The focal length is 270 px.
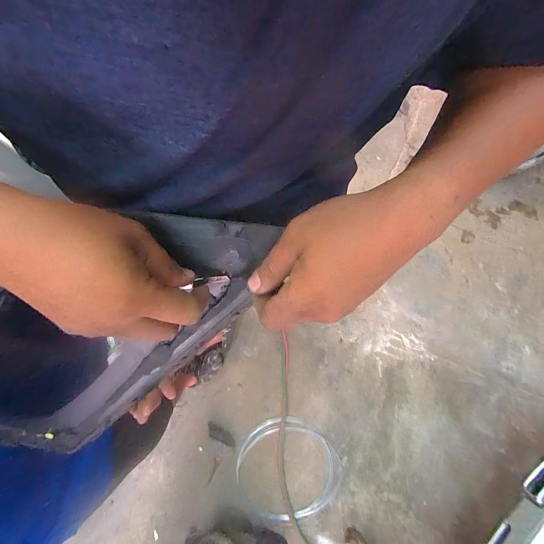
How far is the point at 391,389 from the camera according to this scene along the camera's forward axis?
1.32 meters

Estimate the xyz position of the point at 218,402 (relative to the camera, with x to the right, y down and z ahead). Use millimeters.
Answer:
(-253, 619, 1270)

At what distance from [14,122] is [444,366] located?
1.68 m

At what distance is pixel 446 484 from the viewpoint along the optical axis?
1234 millimetres

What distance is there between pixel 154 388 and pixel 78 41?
35.2cm

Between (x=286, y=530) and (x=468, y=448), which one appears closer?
(x=286, y=530)

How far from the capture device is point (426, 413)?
4.267 feet

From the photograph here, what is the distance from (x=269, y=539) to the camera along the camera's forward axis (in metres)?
1.13

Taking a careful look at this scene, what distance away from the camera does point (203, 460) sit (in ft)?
4.05

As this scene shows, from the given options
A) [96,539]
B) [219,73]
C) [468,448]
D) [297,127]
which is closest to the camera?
[219,73]

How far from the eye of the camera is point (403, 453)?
127.1cm

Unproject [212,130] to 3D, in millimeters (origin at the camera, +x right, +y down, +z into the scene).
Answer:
(-37, -89, 168)

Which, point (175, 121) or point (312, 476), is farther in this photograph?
point (312, 476)

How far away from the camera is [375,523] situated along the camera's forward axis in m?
1.22

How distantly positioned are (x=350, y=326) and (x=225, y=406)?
723 millimetres

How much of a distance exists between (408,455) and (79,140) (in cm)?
164.4

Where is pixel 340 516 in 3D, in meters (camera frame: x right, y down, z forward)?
(0.313, 1.119, 1.225)

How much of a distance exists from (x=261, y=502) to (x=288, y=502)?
0.12m

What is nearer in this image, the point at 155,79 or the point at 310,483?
the point at 155,79

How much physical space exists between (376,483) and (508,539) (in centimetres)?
46.4

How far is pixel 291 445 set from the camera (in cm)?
127.6

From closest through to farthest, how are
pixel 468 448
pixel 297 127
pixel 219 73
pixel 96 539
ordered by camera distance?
pixel 219 73
pixel 297 127
pixel 96 539
pixel 468 448

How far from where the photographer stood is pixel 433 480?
1237mm
